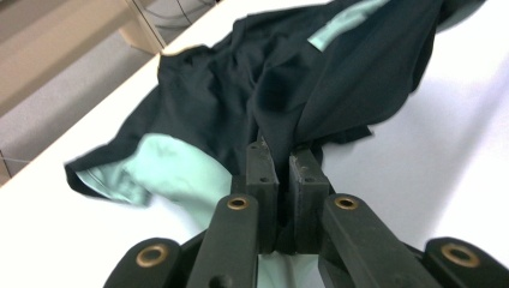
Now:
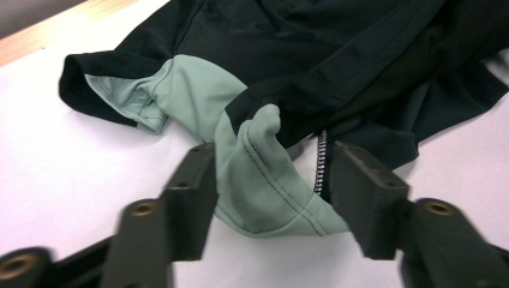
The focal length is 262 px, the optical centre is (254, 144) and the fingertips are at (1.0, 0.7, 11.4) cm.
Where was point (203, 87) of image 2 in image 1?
[168, 156]
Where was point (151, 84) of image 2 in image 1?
[129, 164]
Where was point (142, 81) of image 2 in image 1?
[123, 162]
